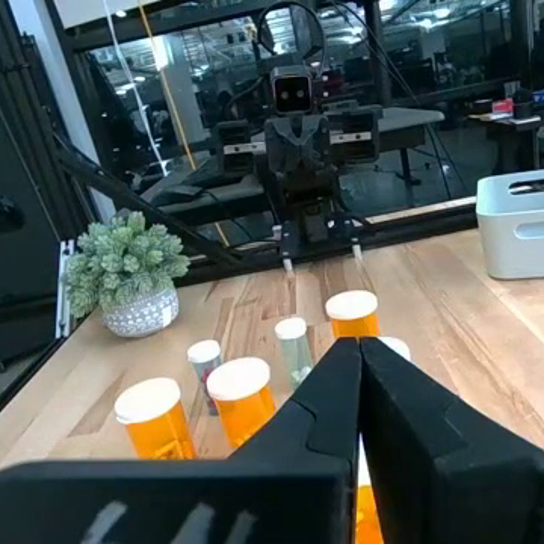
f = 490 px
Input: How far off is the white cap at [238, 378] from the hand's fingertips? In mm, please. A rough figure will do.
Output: 259 millimetres
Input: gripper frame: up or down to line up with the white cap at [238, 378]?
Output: down
